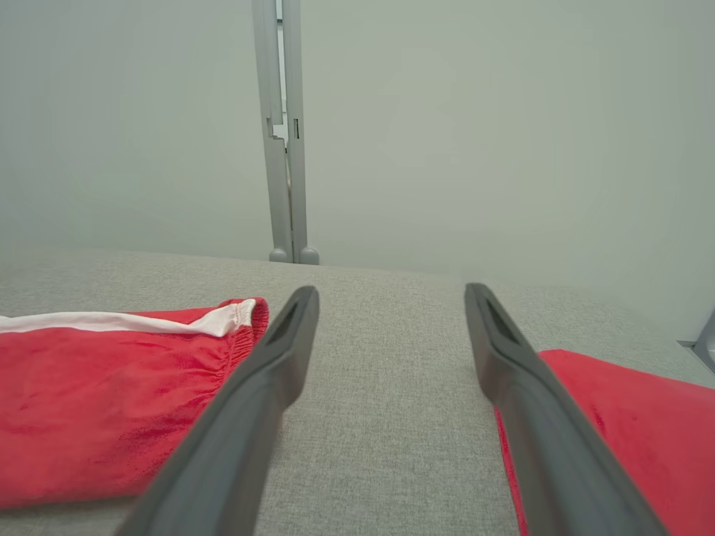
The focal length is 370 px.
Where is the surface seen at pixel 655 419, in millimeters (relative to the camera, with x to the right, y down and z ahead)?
(188, 96, 218)

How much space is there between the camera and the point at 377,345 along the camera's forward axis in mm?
319

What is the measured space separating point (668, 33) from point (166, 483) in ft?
2.71

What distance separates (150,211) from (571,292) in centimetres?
78.9

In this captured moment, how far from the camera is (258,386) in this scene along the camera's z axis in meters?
0.07

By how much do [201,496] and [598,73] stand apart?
766 millimetres

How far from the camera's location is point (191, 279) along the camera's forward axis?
41.5 centimetres

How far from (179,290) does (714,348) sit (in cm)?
108.6

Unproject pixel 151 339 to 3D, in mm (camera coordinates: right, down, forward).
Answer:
(-144, 51, 263)

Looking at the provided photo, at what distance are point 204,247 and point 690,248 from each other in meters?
1.00

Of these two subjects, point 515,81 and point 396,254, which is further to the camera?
point 396,254

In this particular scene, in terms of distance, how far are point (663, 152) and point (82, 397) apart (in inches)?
34.09

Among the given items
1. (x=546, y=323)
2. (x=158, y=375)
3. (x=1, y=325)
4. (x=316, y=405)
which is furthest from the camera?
(x=546, y=323)

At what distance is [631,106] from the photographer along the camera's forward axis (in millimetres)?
595

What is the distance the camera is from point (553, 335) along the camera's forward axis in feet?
1.14

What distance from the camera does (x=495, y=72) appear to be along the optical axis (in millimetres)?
603

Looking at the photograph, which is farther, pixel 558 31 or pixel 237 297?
pixel 558 31

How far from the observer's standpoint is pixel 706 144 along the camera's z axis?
0.60m

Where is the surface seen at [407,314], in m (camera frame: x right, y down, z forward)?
(0.050, 0.047, 0.366)

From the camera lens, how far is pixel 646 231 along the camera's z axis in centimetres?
68.5

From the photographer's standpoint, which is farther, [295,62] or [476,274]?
[476,274]

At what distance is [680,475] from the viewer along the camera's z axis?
0.611 ft

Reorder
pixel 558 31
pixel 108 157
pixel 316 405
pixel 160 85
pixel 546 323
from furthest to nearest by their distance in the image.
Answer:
pixel 108 157, pixel 160 85, pixel 558 31, pixel 546 323, pixel 316 405
